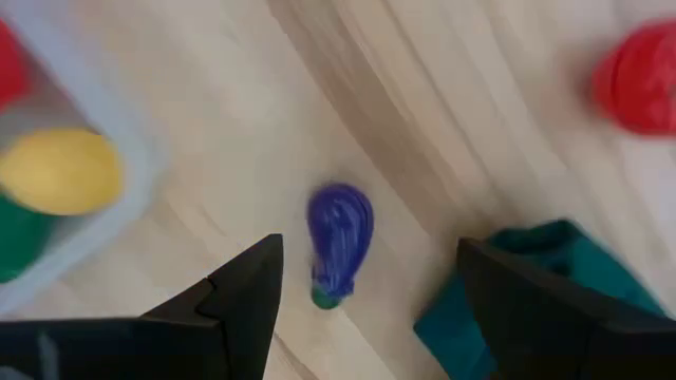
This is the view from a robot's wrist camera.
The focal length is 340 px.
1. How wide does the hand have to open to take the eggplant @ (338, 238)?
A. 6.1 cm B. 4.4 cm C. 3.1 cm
C
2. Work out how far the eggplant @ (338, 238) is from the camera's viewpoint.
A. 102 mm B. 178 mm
B
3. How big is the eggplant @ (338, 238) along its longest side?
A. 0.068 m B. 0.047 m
A
